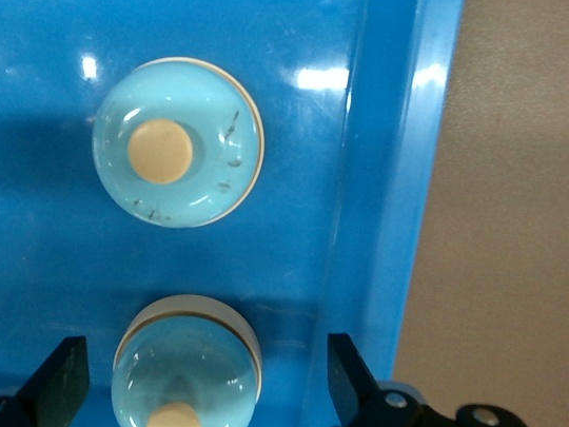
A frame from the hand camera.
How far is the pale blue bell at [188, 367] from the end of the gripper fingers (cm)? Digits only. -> 1.5
